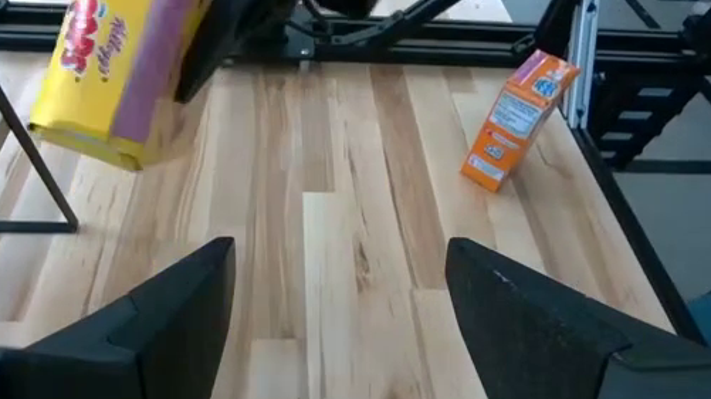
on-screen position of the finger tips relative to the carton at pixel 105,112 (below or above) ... below
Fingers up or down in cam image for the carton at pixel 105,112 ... up
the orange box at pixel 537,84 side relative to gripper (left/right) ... right
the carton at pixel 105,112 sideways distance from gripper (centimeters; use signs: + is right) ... -7.4
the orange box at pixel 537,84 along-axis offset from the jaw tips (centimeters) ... 29.4
